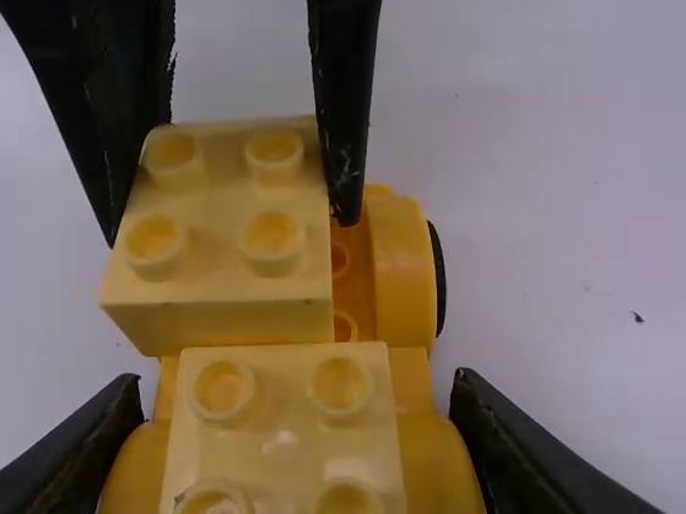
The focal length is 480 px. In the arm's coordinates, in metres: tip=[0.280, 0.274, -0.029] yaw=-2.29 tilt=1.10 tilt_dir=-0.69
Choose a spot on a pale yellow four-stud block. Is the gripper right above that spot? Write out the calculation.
Pale yellow four-stud block: pixel (209, 249)
Going straight down, the gripper lands at: (298, 401)
Offset right in the image ~ -0.010 m
Offset up in the image ~ 0.010 m
Image right, in the arm's axes = (cos(yaw), sin(yaw)) = (cos(-2.29), sin(-2.29)) = (-0.659, -0.752)
Image up, in the arm's axes = (-sin(yaw), cos(yaw)) = (0.752, -0.659)
Move = offset right * image right + offset up * image up = -0.010 * (-0.659, -0.752) + 0.010 * (0.752, -0.659) = (0.014, 0.001) m
Target = tip + move = (0.280, 0.274) + (0.014, 0.001) = (0.294, 0.275) m
Distance to move = sqrt(0.014**2 + 0.001**2) = 0.014 m
Lined up (within 0.02 m)? 0.014 < 0.02, so yes
